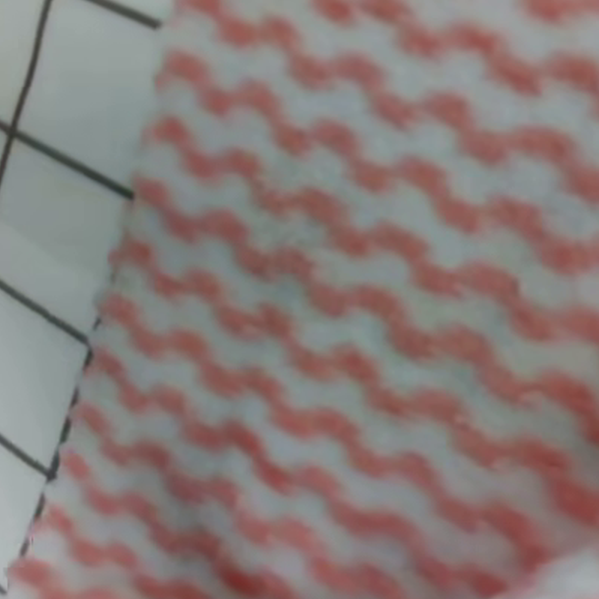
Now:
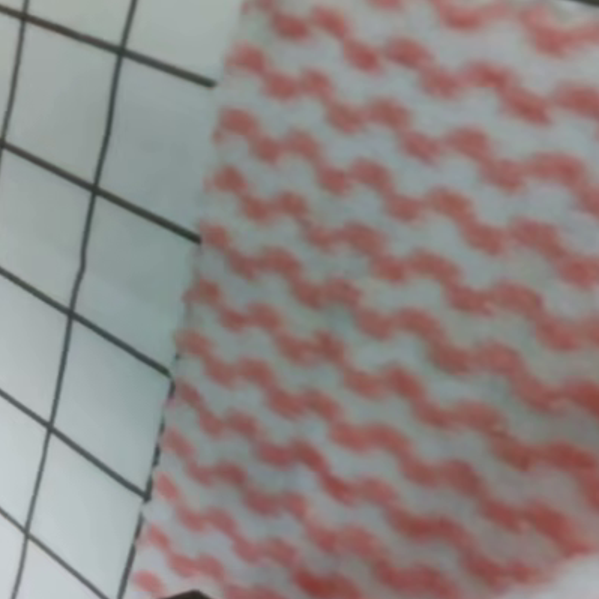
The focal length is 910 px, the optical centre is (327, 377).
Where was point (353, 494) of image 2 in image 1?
[292, 483]
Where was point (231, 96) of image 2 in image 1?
[179, 38]
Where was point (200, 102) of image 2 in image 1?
[143, 43]
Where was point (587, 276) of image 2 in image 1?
[571, 263]
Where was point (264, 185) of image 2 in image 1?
[211, 139]
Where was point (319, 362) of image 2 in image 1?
[261, 337]
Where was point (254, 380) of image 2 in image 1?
[186, 353]
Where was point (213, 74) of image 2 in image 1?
[161, 13]
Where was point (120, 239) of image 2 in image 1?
[39, 188]
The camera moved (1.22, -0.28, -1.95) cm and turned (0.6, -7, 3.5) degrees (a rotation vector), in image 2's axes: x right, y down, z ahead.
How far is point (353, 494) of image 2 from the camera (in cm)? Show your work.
Same point in image 1: (292, 483)
Lens distortion: small
With the camera's turn undone = (292, 483) rotated by (-0.6, 7, -3.5) degrees = (410, 492)
Disparity in x = 410 - 353 = 57 px
Pixels from centre = 410 - 327 = 83 px
Depth = (focal length · move right - pixels from centre · move ahead) / disparity = (910 · 1.22 - 83 · (-1.95)) / 57 = (1110.2 - (-161.85)) / 57 = 1272.05 / 57 = 22.3 cm
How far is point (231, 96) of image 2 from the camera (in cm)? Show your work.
Same point in image 1: (179, 38)
Lens distortion: small
With the camera's turn undone = (179, 38) rotated by (-0.6, 7, -3.5) degrees = (272, 59)
Disparity in x = 272 - 231 = 41 px
Pixels from centre = 272 - 327 = -55 px
Depth = (focal length · move right - pixels from centre · move ahead) / disparity = (910 · 1.22 - (-55) · (-1.95)) / 41 = (1110.2 - 107.25) / 41 = 1002.95 / 41 = 24.5 cm
